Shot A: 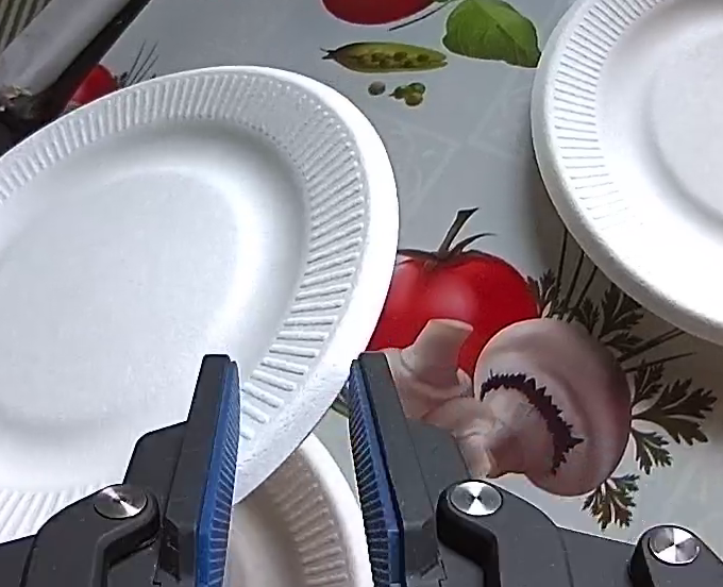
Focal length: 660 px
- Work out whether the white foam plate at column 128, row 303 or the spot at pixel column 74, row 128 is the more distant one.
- the spot at pixel column 74, row 128
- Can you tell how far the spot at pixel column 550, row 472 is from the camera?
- 18.5 cm
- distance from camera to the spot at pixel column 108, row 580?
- 7.1 cm
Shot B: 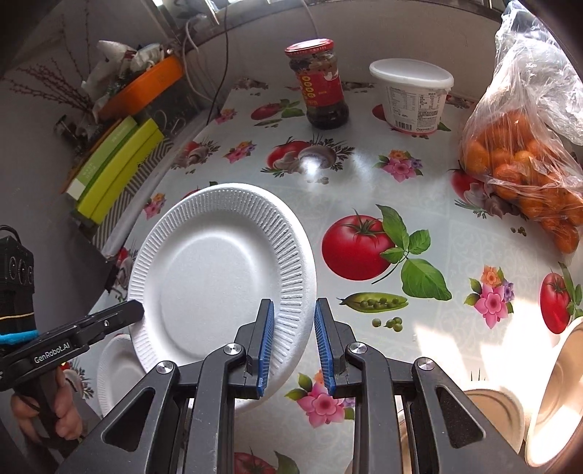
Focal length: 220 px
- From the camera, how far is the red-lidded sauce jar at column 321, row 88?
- 24.2 cm
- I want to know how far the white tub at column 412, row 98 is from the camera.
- 20.2 cm
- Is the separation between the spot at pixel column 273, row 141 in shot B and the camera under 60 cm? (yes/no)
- yes
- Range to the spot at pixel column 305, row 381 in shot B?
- 16.1 cm
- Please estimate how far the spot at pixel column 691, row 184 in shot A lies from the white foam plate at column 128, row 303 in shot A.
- 18.4 cm
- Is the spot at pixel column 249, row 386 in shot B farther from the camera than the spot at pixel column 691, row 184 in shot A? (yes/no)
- no
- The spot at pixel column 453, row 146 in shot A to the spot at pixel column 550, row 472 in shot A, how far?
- 12.4 cm
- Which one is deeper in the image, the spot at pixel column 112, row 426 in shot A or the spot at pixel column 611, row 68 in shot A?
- the spot at pixel column 611, row 68 in shot A
